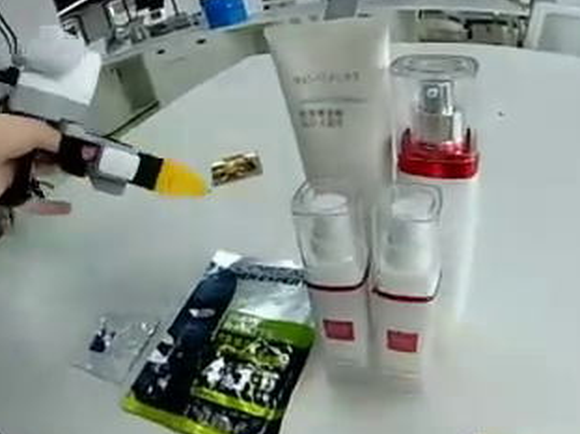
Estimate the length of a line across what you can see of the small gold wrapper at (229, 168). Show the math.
True span ≈ 6.4 cm
Endpoints: (211, 174), (259, 160)
Span in the image = √((259 - 211)² + (174 - 160)²) = 50 px
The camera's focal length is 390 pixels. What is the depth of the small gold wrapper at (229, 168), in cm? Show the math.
Distance from the camera = focal length × true span / span in the image = 390 × 6.4 / 50 = 49.9 cm
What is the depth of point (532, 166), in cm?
35.1
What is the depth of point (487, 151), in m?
0.39
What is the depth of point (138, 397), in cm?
25.0
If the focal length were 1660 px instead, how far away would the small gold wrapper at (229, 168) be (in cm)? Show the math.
Distance from the camera = focal length × true span / span in the image = 1660 × 6.4 / 50 = 212.5 cm
